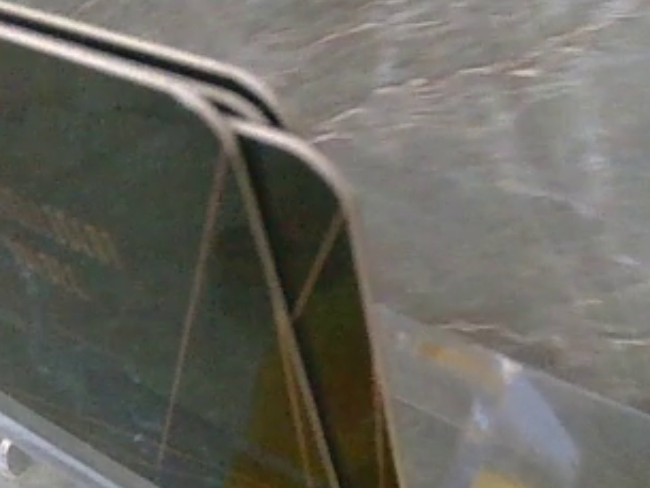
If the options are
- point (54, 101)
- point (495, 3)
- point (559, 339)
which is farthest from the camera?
point (495, 3)

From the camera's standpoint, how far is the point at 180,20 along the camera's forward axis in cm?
19.9

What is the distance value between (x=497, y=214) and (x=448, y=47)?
1.43 inches

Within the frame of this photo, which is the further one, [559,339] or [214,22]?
[214,22]

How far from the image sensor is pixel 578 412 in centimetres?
13.7

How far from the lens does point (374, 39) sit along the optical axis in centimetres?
17.3

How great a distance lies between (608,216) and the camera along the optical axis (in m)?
0.141

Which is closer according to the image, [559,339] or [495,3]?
[559,339]

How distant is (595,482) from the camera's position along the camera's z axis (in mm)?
134

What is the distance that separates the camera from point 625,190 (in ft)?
0.462

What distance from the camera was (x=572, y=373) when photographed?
0.453 feet

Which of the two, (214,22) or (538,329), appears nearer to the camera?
(538,329)

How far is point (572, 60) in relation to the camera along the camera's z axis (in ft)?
0.496

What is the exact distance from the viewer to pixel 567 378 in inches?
5.44

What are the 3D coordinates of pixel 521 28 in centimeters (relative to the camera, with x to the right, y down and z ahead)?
(3.8, -4.1, 15.8)

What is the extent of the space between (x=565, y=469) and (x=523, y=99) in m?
0.068

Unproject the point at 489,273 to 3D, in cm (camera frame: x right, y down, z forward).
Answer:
(3.0, 0.5, 14.9)

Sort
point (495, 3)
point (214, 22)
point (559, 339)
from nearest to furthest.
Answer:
1. point (559, 339)
2. point (495, 3)
3. point (214, 22)

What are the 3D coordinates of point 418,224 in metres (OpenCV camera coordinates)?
(0.018, -0.004, 0.158)

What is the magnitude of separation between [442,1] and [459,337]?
68 millimetres

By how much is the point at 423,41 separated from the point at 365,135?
0.022 m

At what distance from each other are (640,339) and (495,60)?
60mm

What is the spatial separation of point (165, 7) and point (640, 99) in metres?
0.114
